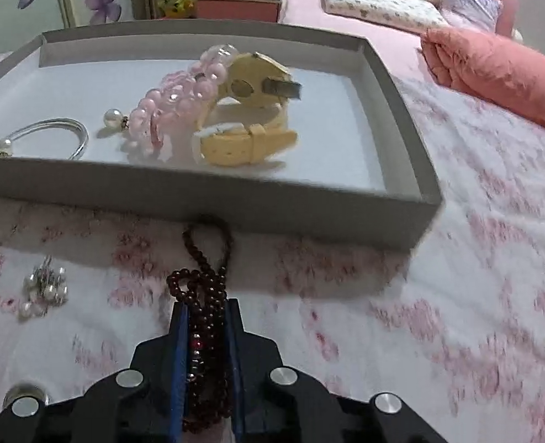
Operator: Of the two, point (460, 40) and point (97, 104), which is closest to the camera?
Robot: Point (97, 104)
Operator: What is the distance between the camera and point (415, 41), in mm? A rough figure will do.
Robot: Approximately 1283mm
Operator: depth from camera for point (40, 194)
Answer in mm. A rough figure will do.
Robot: Approximately 144mm
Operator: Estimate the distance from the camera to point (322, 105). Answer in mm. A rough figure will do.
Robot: Approximately 233mm
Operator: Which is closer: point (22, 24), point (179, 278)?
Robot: Point (179, 278)
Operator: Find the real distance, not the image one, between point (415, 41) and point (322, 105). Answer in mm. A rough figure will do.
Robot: Approximately 1419mm
